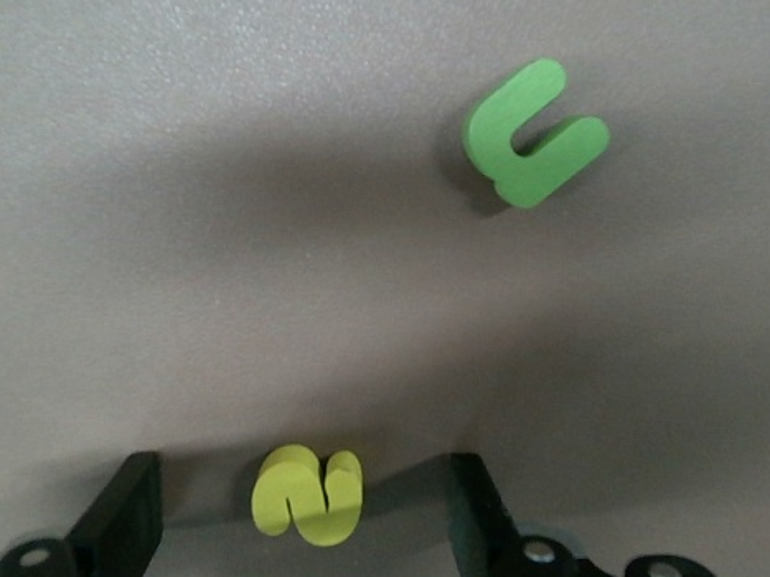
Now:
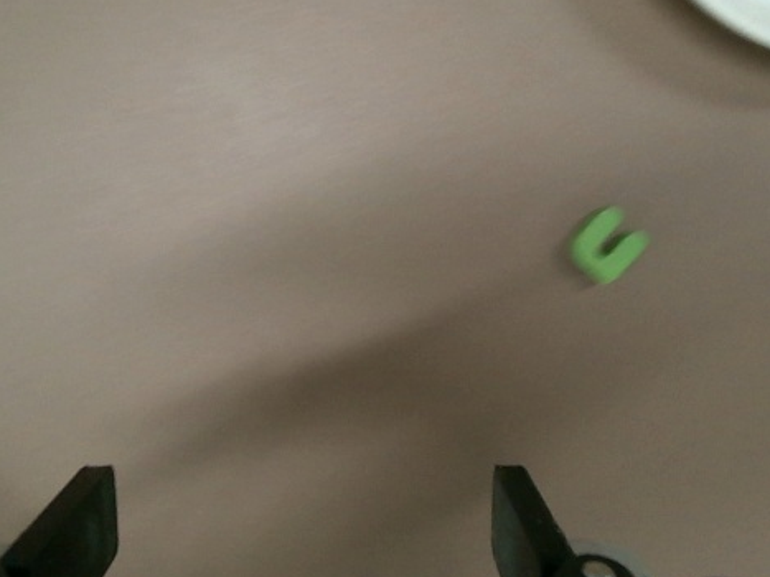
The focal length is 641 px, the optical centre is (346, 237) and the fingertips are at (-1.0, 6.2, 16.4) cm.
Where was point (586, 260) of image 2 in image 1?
[494, 159]
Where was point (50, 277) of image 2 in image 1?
out of view
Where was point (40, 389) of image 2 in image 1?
out of view
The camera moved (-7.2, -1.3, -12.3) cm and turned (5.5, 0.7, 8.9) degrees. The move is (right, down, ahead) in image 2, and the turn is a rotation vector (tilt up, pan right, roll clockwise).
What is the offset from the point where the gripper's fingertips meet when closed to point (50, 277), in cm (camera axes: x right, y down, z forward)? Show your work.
Same point in image 1: out of view, so can't triangulate
Depth by eye ≈ 25.2 cm
Right of the camera = (x − centre x) × depth / focal length = (50 − 346) × 25.2 / 641 = -11.6 cm
Down from the camera = (y − centre y) × depth / focal length = (277 − 237) × 25.2 / 641 = 1.6 cm
From the fingertips = (right, down, depth) − fingertips = (-11.6, 1.6, 25.2) − (-1.0, 6.2, 16.4) = (-10.6, -4.6, 8.8) cm
Would the fingertips close on that exact spot? no
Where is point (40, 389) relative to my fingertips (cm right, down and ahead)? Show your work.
Same point in image 1: out of view, so can't triangulate
Depth by eye ≈ 25.6 cm
Right of the camera = (x − centre x) × depth / focal length = (40 − 346) × 25.6 / 641 = -12.2 cm
Down from the camera = (y − centre y) × depth / focal length = (389 − 237) × 25.6 / 641 = 6.1 cm
From the fingertips = (right, down, depth) − fingertips = (-12.2, 6.1, 25.6) − (-1.0, 6.2, 16.4) = (-11.2, -0.1, 9.2) cm
Would the fingertips close on that exact spot? no
